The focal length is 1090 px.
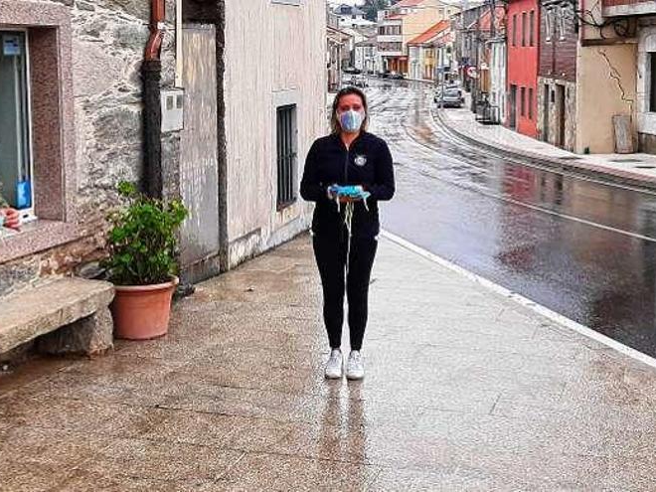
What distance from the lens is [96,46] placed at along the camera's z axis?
7.90 meters

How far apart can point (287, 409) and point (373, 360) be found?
1.37 metres

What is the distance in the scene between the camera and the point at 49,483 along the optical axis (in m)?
5.06

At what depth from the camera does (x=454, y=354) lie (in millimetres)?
7774

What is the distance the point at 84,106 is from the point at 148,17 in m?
1.21

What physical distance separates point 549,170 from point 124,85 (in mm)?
22213

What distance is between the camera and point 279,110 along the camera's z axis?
13140 millimetres

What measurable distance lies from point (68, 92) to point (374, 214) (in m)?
2.31

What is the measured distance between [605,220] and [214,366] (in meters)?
11.9

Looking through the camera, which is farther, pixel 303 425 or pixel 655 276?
pixel 655 276

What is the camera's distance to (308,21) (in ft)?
46.1

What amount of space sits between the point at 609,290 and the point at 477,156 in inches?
908

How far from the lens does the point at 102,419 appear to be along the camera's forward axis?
6.02m

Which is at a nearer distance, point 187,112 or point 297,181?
point 187,112

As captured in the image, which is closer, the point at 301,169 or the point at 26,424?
the point at 26,424

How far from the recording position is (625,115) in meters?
34.0

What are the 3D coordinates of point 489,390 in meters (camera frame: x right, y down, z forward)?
(1.01, 0.90, 6.82)

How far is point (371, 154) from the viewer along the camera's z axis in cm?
682

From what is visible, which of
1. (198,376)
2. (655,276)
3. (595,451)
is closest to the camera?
(595,451)

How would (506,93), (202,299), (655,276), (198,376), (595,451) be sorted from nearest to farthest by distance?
(595,451), (198,376), (202,299), (655,276), (506,93)

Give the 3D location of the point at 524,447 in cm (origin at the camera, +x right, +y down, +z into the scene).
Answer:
(103, 105, 568)

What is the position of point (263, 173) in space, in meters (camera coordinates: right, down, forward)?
(-0.71, -0.81, 12.17)

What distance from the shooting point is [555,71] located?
38935mm
